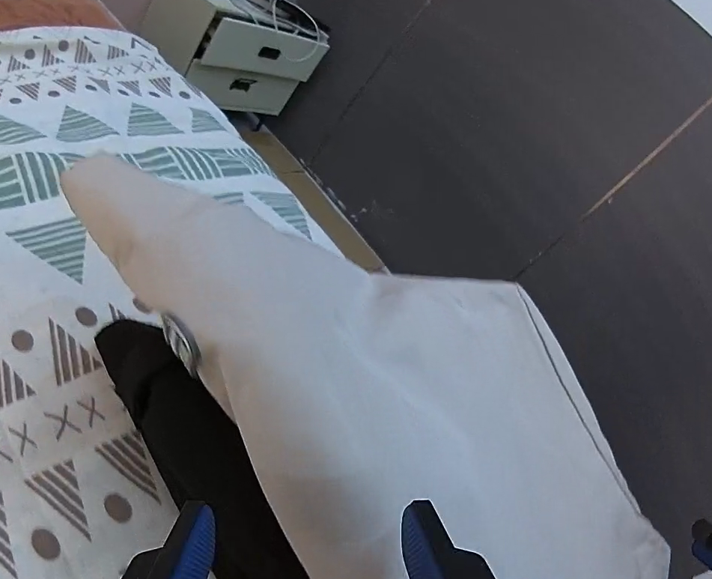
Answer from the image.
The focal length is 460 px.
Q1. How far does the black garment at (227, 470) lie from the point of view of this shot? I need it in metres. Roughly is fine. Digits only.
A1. 0.2

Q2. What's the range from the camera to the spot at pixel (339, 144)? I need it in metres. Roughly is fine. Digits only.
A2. 1.5

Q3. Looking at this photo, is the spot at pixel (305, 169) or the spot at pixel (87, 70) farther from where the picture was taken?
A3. spot at pixel (305, 169)

